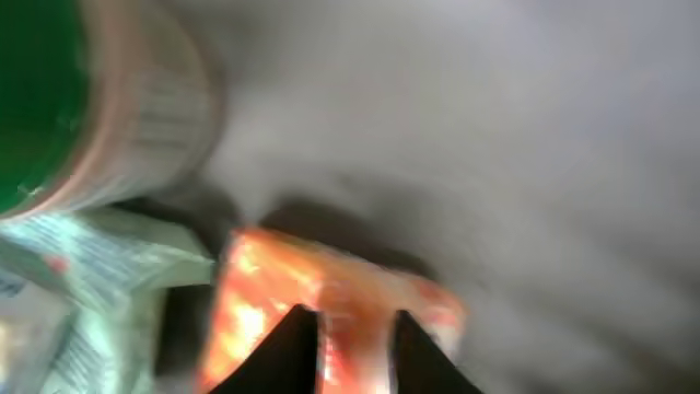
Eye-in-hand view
**Question:** What distance separates the point at [340, 301] from the point at [502, 61] in inches?
**Answer:** 3.9

**Question:** What's the camera depth reading for the point at [278, 106] in inches?
**Answer:** 5.0

**Question:** Of the point at [502, 61] and the point at [65, 171], which sits deeper in the scene?
**Answer:** point at [502, 61]

**Question:** From the viewpoint of this shot, is the point at [340, 301] under 7 inches away?
**Answer:** yes

**Question:** What depth does the camera see the point at [477, 375] at in inches?
**Answer:** 5.4

**Question:** I'm trying to figure out if the point at [290, 248] or the point at [615, 296] is closer to the camera. Which?
**Answer:** point at [290, 248]

